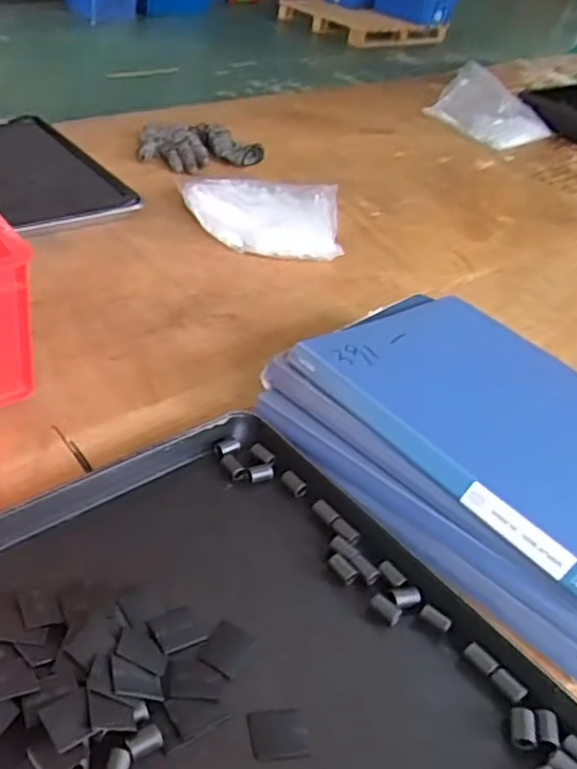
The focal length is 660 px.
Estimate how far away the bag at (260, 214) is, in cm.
92.7
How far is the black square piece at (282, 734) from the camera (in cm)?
39.7
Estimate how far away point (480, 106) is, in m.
1.32
